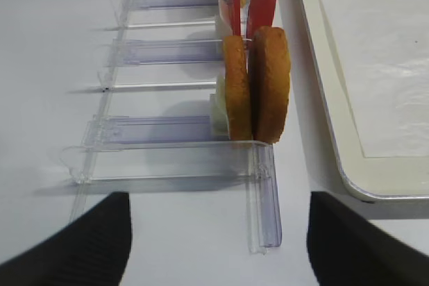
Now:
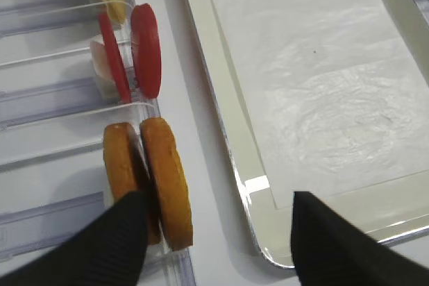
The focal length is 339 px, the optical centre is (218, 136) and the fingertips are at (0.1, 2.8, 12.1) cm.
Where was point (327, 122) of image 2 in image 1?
[424, 97]
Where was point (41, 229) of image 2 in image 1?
[150, 133]
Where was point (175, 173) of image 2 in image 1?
[283, 49]
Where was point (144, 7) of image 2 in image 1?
out of view
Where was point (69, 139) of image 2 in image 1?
[183, 78]
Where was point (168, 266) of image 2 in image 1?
[250, 183]
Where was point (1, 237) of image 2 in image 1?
[118, 132]
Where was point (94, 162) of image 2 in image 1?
[201, 97]
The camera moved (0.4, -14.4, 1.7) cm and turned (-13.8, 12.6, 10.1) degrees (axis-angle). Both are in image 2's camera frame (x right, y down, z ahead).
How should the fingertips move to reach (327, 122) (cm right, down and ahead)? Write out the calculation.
Match in image 1: (424, 97)
Lens distortion: small
With the camera's turn undone = (424, 97) rotated by (13.8, -12.6, -10.1) degrees = (326, -10)
Parallax in y = -10 − 122 = -132 px
Pixels from centre = -10 − 136 = -146 px
Depth = (focal length × move down − pixels from centre × move ahead) / parallax = (339 × (-14.4) − (-146) × 1.7) / (-132) = (-4881.6 − (-248.2)) / (-132) = -4633.4 / (-132) = 35.1 cm
Right of the camera = (x − centre x) × depth / focal length = (327 − 218) × 35.1 / 339 = 11.3 cm
Down from the camera = (y − centre y) × depth / focal length = (122 − 136) × 35.1 / 339 = -1.4 cm
From the fingertips = (right, down, depth) − fingertips = (11.3, -1.4, 35.1) − (0.1, 2.8, 12.1) = (11.2, -4.2, 23.0) cm
Between the fingers? no
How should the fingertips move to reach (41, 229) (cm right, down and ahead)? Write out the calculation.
Match in image 1: (150, 133)
Lens distortion: small
With the camera's turn undone = (150, 133) rotated by (13.8, -12.6, -10.1) degrees = (57, 67)
Parallax in y = 67 − 229 = -162 px
Pixels from centre = 67 − 136 = -69 px
Depth = (focal length × move down − pixels from centre × move ahead) / parallax = (339 × (-14.4) − (-69) × 1.7) / (-162) = (-4881.6 − (-117.3)) / (-162) = -4764.3 / (-162) = 29.4 cm
Right of the camera ≈ -15.2 cm
Down from the camera ≈ 7.9 cm
From the fingertips = (right, down, depth) − fingertips = (-15.2, 7.9, 29.4) − (0.1, 2.8, 12.1) = (-15.3, 5.1, 17.3) cm
Between the fingers? no
